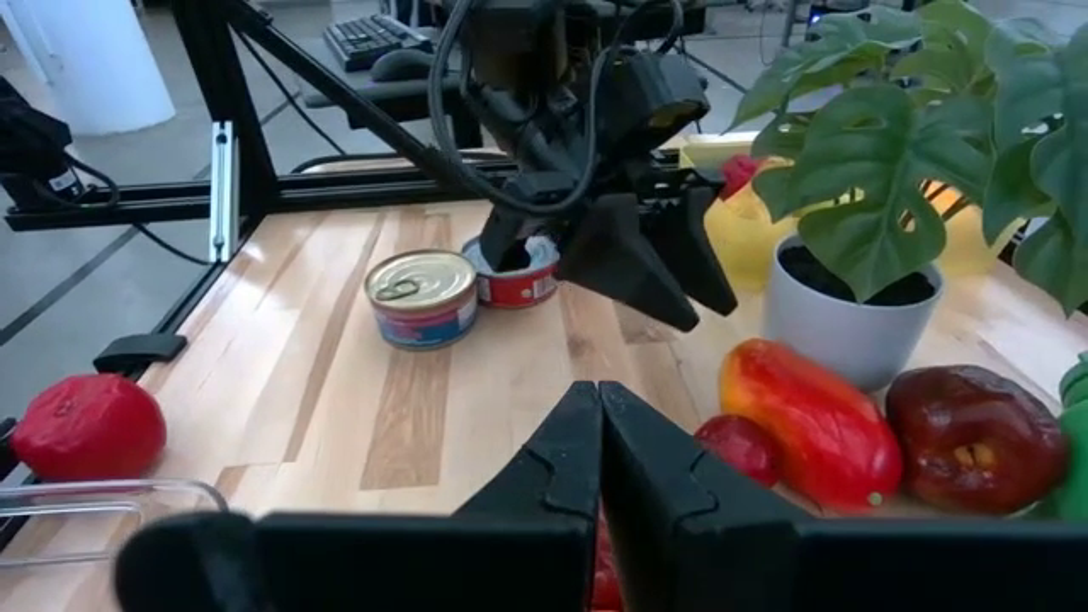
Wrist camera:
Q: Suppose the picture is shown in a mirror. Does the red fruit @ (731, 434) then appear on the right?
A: no
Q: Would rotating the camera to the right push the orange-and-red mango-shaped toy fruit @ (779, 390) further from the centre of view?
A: no
